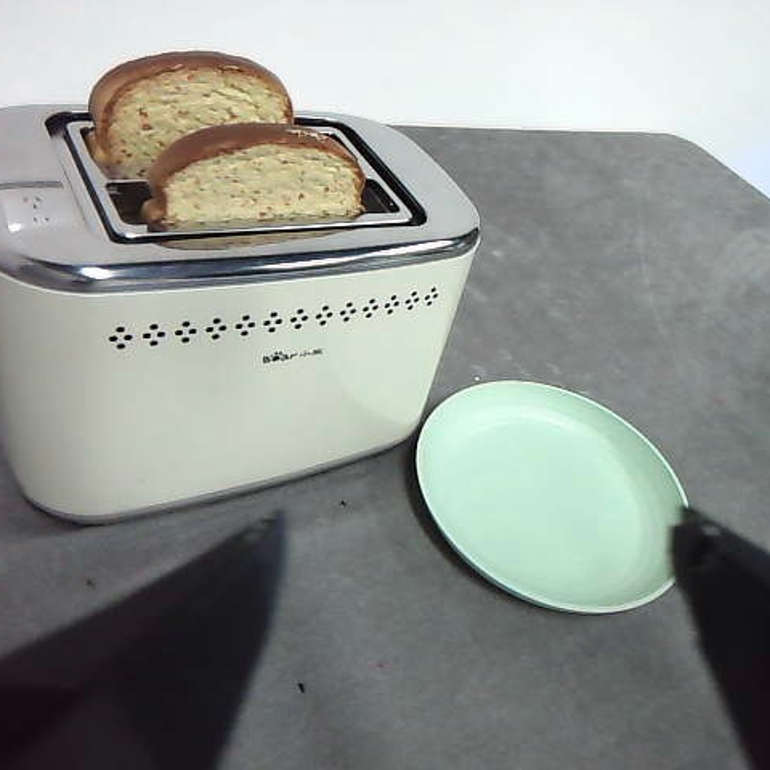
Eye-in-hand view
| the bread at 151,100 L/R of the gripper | left |
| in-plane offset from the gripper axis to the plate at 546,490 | right by 46 millimeters and down by 180 millimeters |
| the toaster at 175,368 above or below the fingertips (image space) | above |
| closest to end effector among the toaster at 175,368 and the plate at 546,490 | the toaster |
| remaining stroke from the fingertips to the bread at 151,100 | 277 millimeters |
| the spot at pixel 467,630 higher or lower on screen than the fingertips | lower |
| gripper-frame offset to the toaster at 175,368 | left by 146 millimeters, down by 42 millimeters and forward by 215 millimeters |
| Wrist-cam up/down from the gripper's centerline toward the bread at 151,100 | up |
